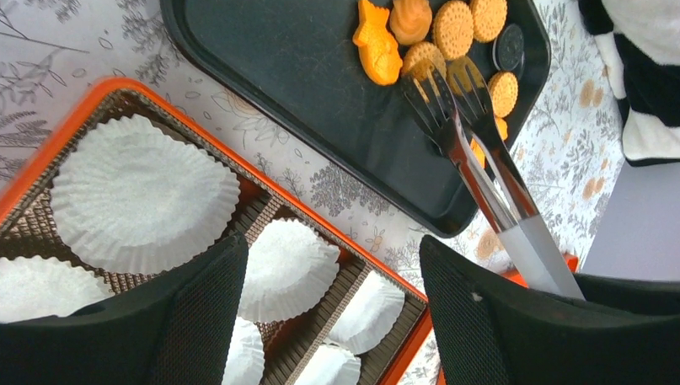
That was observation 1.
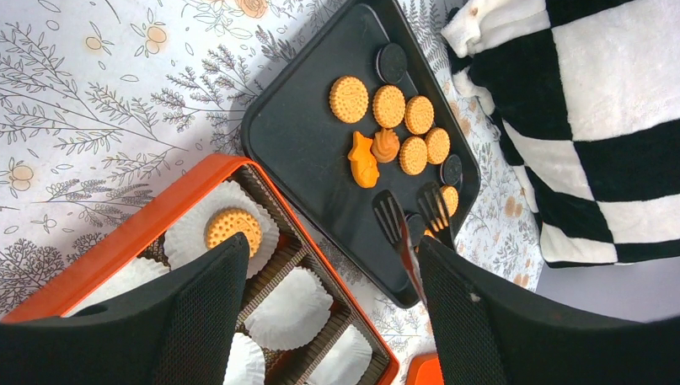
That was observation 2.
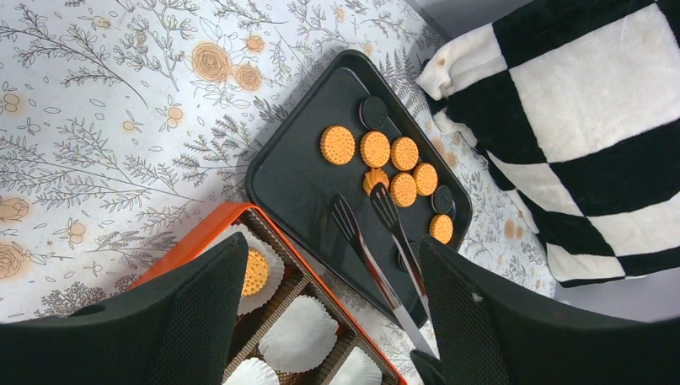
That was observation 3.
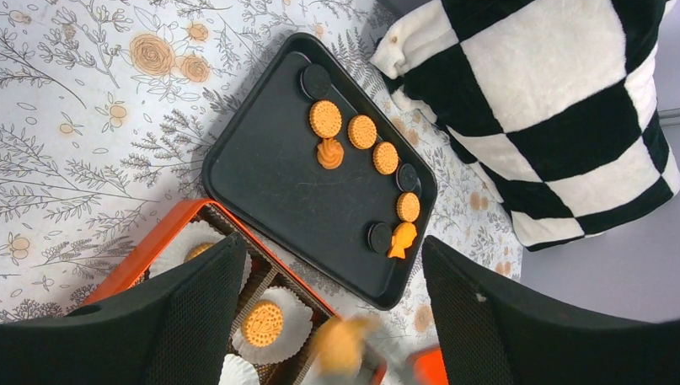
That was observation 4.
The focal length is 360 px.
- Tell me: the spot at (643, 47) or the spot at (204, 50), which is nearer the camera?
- The spot at (204, 50).
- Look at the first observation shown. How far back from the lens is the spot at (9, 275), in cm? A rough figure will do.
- 19 cm.
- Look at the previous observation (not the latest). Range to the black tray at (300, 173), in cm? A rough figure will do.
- 43 cm.
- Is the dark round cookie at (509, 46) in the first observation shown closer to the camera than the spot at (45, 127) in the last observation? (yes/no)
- No.
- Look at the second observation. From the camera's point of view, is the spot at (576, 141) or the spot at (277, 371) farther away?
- The spot at (576, 141).
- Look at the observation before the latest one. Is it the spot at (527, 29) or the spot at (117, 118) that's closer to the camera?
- The spot at (117, 118).
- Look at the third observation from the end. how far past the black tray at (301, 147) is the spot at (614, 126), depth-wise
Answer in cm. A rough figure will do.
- 6 cm.
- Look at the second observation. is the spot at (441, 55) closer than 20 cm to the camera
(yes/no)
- No.
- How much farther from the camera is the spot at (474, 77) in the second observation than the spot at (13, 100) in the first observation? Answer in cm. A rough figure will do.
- 31 cm.
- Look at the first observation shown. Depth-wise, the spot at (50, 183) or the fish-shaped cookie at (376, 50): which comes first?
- The spot at (50, 183).
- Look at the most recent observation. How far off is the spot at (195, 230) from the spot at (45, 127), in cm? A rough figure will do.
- 15 cm.
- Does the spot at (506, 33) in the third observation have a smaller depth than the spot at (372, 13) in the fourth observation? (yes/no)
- Yes.
